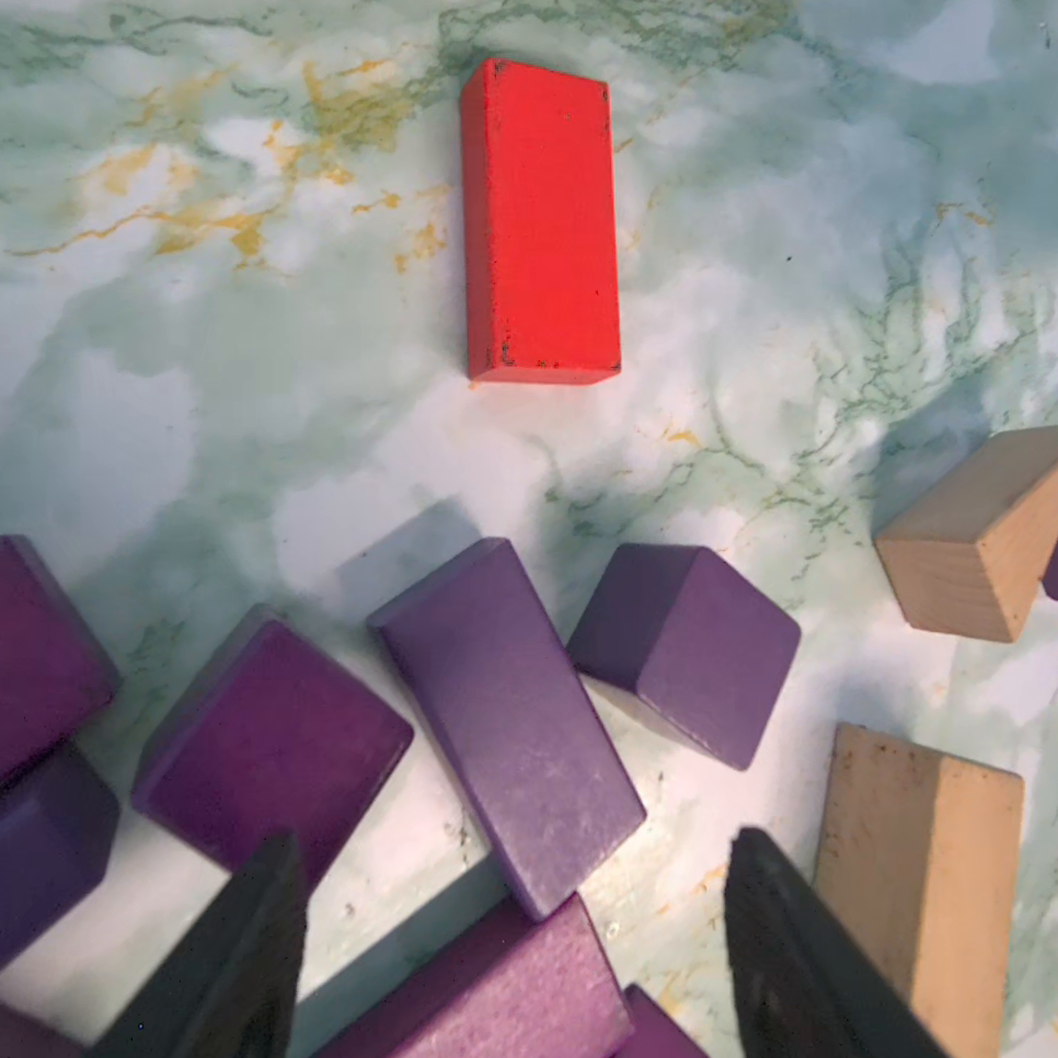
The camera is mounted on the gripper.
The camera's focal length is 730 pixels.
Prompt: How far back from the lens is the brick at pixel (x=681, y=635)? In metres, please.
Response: Roughly 0.138 metres

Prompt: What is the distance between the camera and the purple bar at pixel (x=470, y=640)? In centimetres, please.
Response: Roughly 13.8 centimetres

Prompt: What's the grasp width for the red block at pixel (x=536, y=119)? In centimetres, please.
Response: Roughly 3.2 centimetres

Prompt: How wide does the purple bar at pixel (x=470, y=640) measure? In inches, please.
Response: Roughly 1.1 inches

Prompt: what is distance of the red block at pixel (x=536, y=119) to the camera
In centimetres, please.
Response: Roughly 15.3 centimetres

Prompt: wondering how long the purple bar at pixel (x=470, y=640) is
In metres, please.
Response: Roughly 0.063 metres

